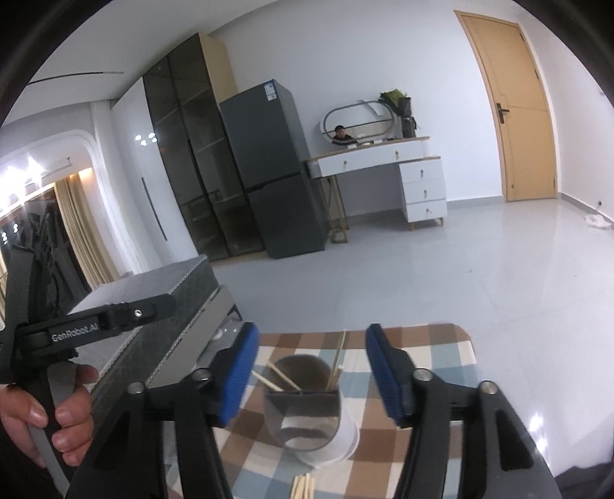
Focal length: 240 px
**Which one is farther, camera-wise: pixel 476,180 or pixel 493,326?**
pixel 476,180

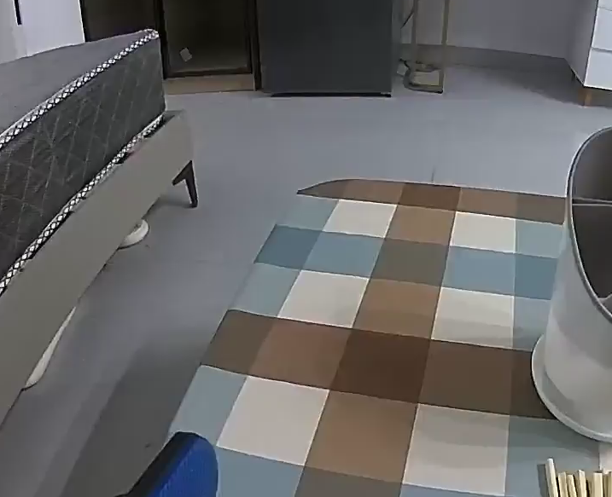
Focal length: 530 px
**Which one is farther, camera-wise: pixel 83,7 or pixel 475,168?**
pixel 83,7

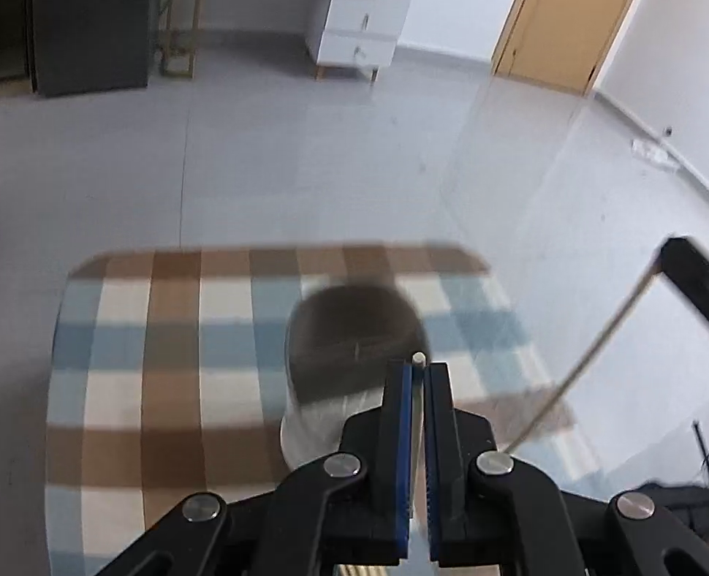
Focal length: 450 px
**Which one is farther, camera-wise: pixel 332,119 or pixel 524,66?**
pixel 524,66

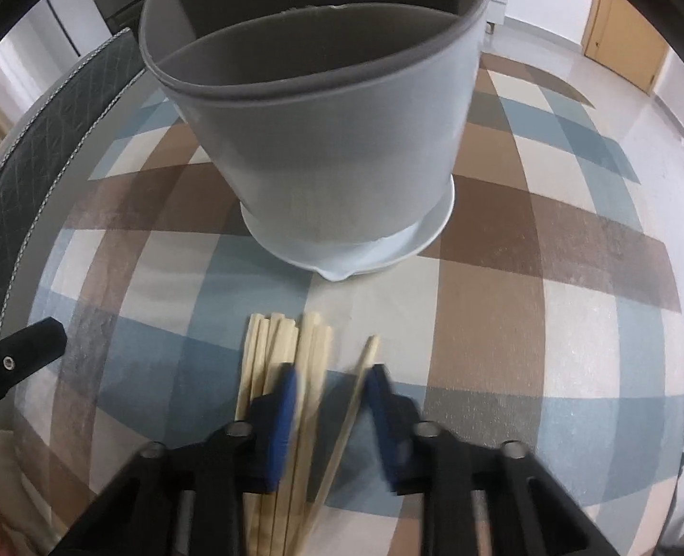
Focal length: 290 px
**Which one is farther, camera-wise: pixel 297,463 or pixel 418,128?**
pixel 297,463

